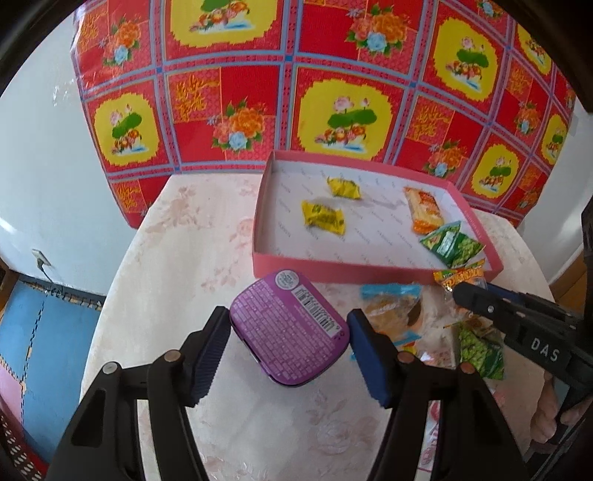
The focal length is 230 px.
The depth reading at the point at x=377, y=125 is 9 inches.
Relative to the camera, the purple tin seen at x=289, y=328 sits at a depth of 4 inches.
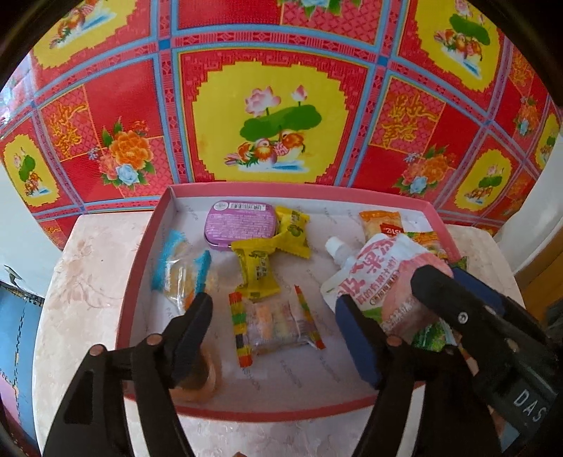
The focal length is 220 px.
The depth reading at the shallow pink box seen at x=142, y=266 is 5 inches.
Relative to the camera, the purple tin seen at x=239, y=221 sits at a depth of 7 inches.
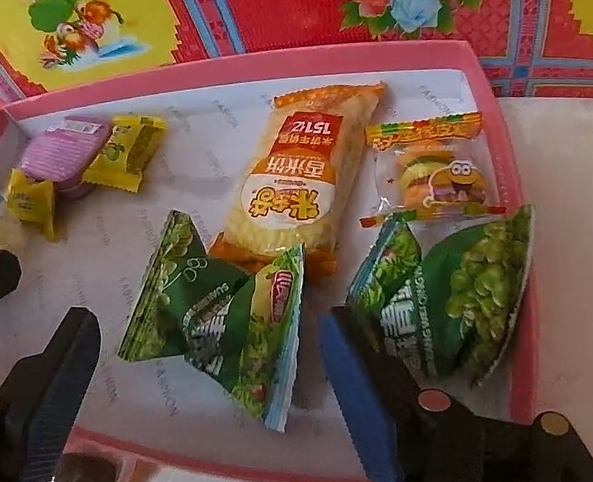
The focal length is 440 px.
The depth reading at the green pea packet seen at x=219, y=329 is 5 inches.
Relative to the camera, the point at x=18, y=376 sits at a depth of 3 inches.
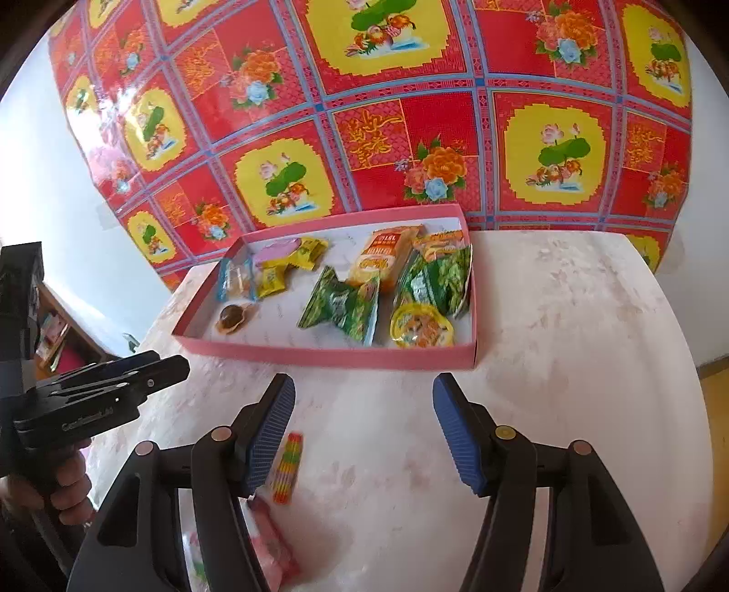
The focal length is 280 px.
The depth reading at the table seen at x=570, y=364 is 6 inches.
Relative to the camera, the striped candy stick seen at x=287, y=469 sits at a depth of 6 inches.
